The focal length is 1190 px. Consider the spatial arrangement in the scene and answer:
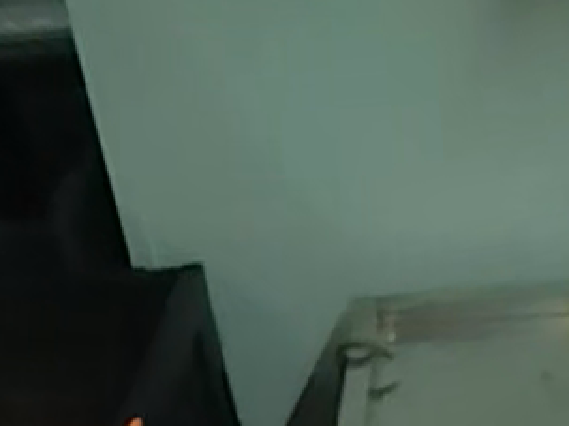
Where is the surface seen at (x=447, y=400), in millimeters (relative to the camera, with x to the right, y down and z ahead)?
(124, 144, 904)

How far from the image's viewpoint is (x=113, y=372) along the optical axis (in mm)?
957

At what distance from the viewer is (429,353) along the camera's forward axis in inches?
37.40

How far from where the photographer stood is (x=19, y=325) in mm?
961

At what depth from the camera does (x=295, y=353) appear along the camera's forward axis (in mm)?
1307

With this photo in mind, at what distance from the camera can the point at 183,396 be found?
0.94 metres

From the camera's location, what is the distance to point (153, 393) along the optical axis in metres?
0.95

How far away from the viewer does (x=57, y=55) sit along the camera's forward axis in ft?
4.02

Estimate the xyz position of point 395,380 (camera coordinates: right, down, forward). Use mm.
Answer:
(85, 128, 913)

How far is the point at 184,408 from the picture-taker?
94.4cm

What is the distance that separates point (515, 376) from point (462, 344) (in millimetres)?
59

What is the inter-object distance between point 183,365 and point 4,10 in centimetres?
53.8

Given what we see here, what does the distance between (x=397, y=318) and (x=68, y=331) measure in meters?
0.26

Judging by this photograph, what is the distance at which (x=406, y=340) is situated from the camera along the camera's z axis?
96.4 cm

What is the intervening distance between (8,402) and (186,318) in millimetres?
168

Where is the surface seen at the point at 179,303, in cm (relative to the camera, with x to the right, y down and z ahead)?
(-7.8, 6.8, 91.9)

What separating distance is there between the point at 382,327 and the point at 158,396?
181 mm

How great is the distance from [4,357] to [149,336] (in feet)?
0.39
